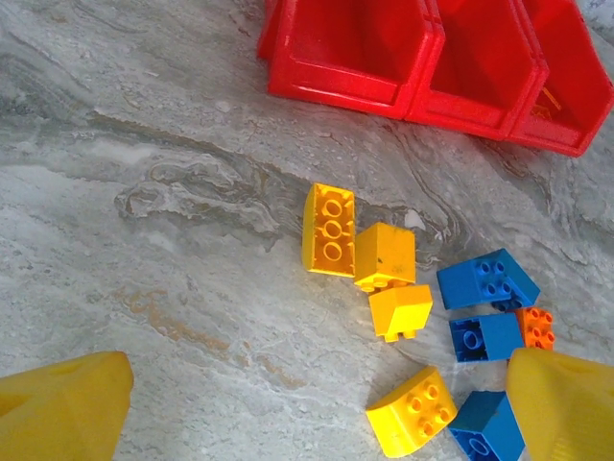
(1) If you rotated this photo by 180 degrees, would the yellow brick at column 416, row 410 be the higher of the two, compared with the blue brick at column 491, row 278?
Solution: Yes.
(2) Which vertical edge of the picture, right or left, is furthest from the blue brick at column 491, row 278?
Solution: Left.
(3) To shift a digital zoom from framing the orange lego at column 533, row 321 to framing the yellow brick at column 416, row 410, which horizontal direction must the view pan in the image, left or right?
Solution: Left.
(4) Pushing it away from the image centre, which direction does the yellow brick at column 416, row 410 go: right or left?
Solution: Right.
